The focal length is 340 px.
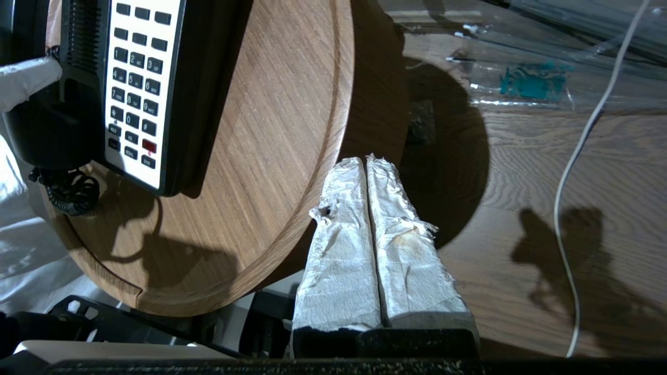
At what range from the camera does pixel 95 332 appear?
549 millimetres

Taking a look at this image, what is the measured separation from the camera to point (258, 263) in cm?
24.8

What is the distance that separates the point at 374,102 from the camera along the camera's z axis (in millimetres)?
246

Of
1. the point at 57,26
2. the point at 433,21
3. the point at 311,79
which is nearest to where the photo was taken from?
the point at 311,79

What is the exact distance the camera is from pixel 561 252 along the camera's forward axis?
2.229 feet

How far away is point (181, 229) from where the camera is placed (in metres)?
0.297

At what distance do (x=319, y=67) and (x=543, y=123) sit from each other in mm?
633

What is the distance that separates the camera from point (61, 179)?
30.6 cm

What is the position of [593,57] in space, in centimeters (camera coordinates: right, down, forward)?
(42.1, -21.6, 53.5)

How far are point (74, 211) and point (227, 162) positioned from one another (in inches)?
7.41

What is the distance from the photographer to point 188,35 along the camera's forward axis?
0.224 m

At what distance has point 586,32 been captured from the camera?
51.1cm

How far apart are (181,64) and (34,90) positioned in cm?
11.9

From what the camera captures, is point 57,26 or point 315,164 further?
point 57,26

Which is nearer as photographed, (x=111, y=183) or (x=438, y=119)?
(x=111, y=183)

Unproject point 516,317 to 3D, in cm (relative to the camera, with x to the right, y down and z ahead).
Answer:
(40.1, 28.1, 73.0)

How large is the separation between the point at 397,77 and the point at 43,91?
28.4cm

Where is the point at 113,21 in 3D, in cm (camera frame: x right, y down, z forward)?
(-16.6, -12.7, 25.0)

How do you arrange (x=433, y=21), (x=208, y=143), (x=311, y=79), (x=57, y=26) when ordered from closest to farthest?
(x=311, y=79) → (x=208, y=143) → (x=57, y=26) → (x=433, y=21)

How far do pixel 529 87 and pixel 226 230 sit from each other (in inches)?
24.44

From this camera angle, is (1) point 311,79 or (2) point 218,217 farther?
(2) point 218,217

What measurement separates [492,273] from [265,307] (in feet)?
1.646

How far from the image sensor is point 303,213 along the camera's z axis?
231mm
